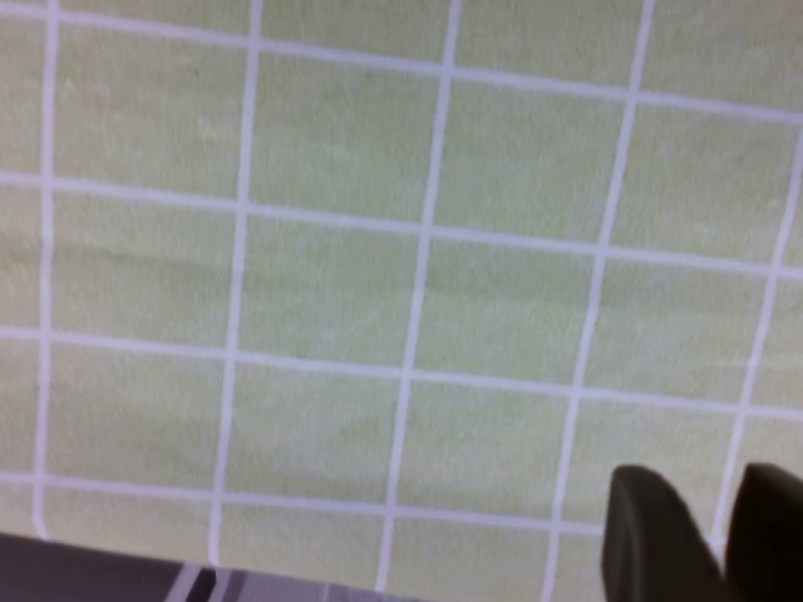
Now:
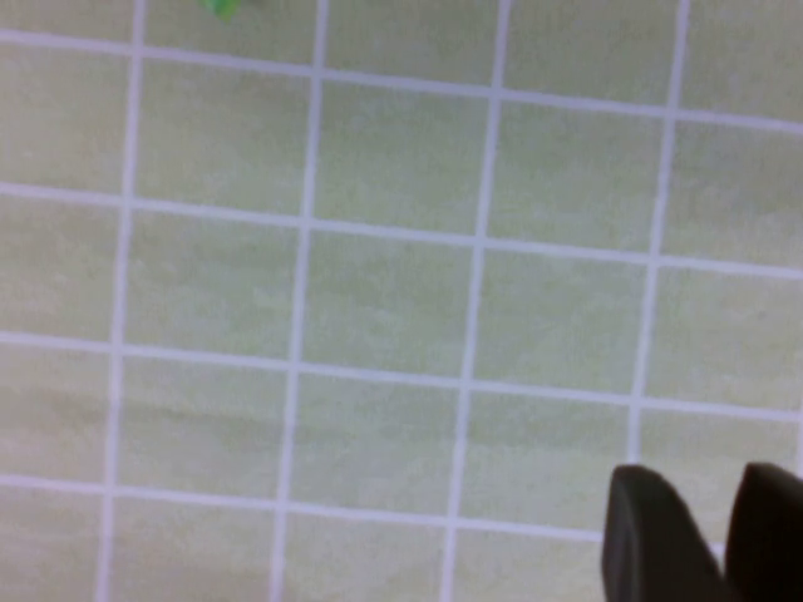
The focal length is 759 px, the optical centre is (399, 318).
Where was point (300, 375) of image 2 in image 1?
[249, 217]
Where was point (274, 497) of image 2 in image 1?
[222, 346]
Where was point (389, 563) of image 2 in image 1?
[343, 414]
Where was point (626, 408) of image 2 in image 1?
[592, 256]
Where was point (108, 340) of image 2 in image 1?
[37, 172]
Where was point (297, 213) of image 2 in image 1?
[245, 33]
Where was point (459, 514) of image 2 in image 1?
[415, 366]
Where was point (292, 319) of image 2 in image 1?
[240, 154]
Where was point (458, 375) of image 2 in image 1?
[419, 220]
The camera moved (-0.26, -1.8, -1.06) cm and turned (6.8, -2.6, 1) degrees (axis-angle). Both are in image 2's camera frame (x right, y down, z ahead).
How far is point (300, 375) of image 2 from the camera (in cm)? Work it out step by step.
Same point in image 1: (249, 217)
Lens distortion: small
Without the rotation = (249, 217) rotated by (-6.8, 2.6, -1) degrees = (285, 310)
Shift in y = 310 − 375 = -65 px
Pixels from centre = 310 − 318 = -8 px
Depth = (focal length × move down − pixels from centre × move ahead) ÷ shift = (759 × (-1.8) − (-8) × (-1.06)) ÷ (-65) = (-1366.2 − 8.48) ÷ (-65) = -1374.68 ÷ (-65) = 21.1 cm
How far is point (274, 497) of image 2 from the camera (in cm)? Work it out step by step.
Same point in image 1: (222, 346)
Lens distortion: small
Without the rotation = (222, 346) rotated by (-6.8, 2.6, -1) degrees = (257, 439)
Shift in y = 439 − 497 = -58 px
Pixels from centre = 439 − 318 = 121 px
Depth = (focal length × move down − pixels from centre × move ahead) ÷ shift = (759 × (-1.8) − 121 × (-1.06)) ÷ (-58) = (-1366.2 − (-128.26)) ÷ (-58) = -1237.94 ÷ (-58) = 21.3 cm
